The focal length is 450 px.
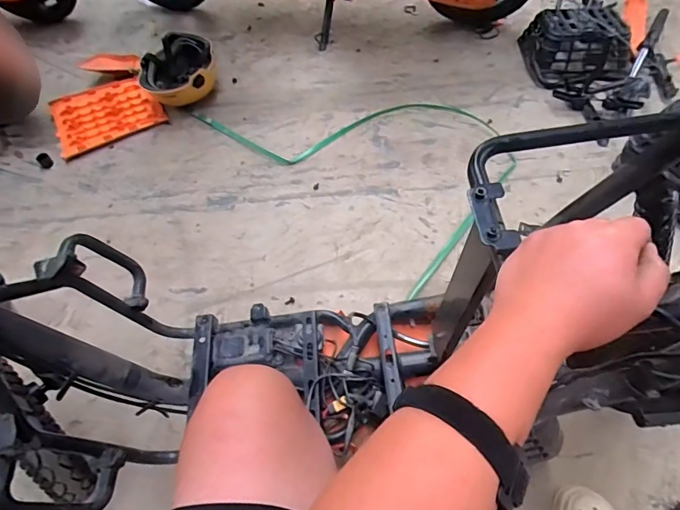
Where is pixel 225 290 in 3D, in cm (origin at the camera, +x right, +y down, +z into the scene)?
(-27.8, 8.5, 108.4)

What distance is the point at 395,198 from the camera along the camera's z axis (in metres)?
1.215

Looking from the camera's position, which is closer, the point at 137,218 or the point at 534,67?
the point at 137,218

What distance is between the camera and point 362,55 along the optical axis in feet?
5.187

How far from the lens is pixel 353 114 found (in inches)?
55.76

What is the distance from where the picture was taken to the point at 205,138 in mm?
1368

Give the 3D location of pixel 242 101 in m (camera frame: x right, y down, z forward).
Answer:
(-0.319, -0.505, 1.463)

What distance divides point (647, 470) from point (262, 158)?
1.179 meters

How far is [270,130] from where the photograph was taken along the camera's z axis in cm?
140.2

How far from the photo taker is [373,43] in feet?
5.357

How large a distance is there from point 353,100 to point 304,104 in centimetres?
15.9

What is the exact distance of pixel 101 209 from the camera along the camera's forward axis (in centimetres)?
123.4

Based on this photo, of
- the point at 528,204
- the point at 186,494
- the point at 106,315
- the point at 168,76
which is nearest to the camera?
the point at 186,494

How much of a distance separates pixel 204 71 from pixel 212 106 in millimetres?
112

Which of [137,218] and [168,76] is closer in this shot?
[137,218]

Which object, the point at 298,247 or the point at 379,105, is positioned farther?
the point at 379,105

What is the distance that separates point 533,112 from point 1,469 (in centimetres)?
147.9

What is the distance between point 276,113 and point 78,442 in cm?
113.5

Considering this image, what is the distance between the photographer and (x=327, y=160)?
1.307 m

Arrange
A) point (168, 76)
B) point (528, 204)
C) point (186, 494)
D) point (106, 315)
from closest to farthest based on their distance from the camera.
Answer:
point (186, 494)
point (106, 315)
point (528, 204)
point (168, 76)

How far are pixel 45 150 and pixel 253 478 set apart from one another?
137.0 cm

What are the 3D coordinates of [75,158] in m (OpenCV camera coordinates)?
(-0.805, -0.294, 1.357)

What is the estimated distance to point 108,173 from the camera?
131.5 centimetres
